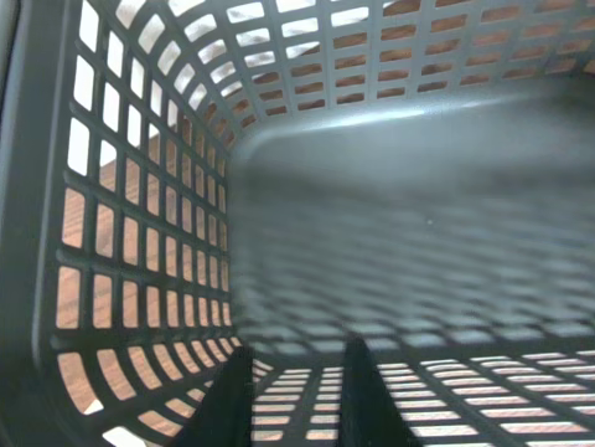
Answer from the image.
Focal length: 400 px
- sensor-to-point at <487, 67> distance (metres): 0.353
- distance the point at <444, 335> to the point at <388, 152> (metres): 0.167
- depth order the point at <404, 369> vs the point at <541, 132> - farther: point at <541, 132>
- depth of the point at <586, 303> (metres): 0.330
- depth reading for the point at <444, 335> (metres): 0.334
